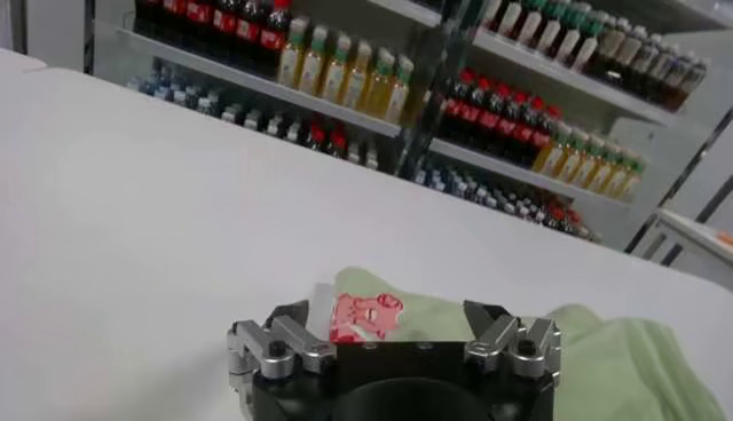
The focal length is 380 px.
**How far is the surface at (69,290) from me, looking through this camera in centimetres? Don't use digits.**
twenty-two centimetres

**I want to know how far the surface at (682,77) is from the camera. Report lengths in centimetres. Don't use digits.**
one hundred thirty centimetres

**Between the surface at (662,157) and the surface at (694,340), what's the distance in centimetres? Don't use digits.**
one hundred twenty-two centimetres

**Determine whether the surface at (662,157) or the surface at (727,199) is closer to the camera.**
the surface at (662,157)

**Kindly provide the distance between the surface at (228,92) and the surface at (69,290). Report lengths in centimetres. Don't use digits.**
one hundred thirty centimetres

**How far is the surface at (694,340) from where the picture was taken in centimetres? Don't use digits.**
forty-eight centimetres

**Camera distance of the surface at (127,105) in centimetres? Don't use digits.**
forty-seven centimetres

